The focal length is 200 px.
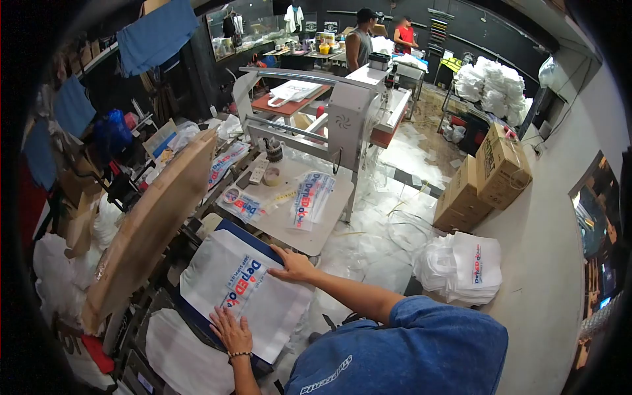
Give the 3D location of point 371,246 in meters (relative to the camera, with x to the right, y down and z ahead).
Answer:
(0.335, 0.359, 1.472)

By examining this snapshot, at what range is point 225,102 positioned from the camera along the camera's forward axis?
237.9 cm

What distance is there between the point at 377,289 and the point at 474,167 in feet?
4.488

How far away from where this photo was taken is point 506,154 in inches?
32.08

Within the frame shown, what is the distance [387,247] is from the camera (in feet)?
4.802

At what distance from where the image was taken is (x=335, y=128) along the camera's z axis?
90.1 cm

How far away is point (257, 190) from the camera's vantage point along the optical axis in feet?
2.882

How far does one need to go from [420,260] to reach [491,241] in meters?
0.460

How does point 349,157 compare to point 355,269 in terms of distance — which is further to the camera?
point 355,269

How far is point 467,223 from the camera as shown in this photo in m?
1.307

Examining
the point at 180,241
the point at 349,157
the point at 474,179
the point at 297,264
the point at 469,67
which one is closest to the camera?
the point at 297,264

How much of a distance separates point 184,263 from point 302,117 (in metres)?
1.552

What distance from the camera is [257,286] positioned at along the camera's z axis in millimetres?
539

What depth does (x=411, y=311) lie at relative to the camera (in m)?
0.291

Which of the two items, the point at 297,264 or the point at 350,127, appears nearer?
the point at 297,264

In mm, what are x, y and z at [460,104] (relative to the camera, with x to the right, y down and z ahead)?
(2295, -1606, 2658)

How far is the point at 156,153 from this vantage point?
138.3 centimetres

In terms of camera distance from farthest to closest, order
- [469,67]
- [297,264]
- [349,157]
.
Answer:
1. [469,67]
2. [349,157]
3. [297,264]

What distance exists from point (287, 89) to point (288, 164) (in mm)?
775

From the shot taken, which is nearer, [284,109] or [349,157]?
[349,157]

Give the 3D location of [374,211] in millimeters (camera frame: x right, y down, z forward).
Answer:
(393, 110, 1661)

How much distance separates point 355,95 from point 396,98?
0.517 metres

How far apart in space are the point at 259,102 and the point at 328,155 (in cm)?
68.3
